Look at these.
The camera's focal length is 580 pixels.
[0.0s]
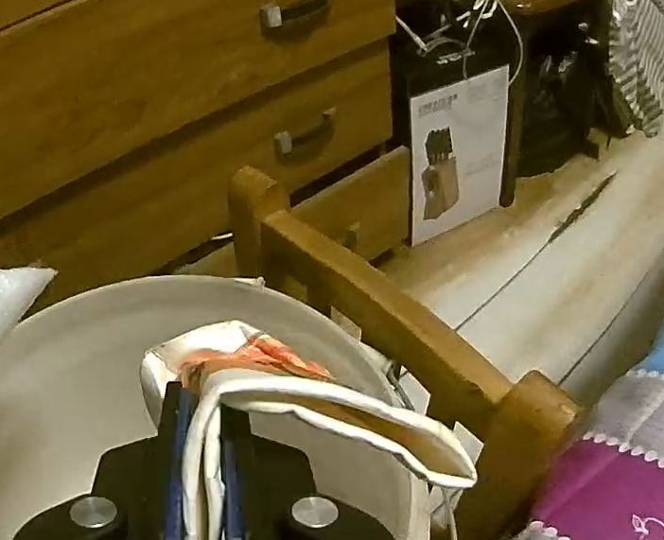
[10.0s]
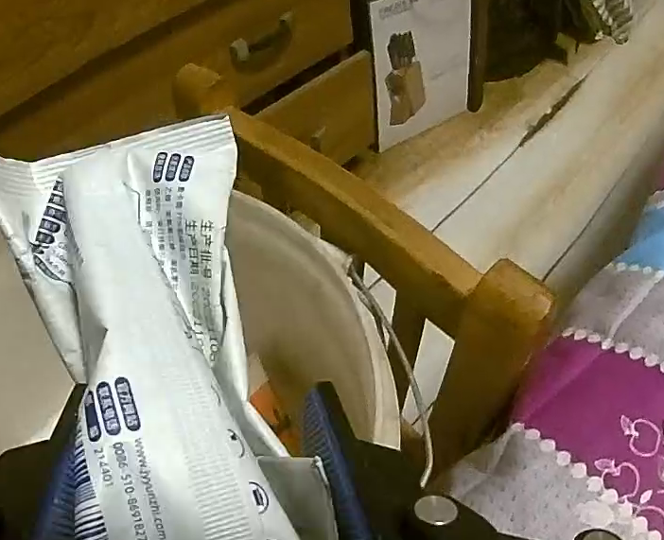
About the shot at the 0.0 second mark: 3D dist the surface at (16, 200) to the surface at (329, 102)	436 mm
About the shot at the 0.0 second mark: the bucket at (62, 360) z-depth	297 mm
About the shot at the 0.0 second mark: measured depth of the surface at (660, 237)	1066 mm
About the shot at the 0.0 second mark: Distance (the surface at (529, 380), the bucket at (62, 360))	242 mm
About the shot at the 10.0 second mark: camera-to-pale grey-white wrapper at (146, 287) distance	105 mm
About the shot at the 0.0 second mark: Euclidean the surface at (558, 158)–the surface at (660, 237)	287 mm
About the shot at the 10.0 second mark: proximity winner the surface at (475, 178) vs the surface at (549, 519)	the surface at (549, 519)
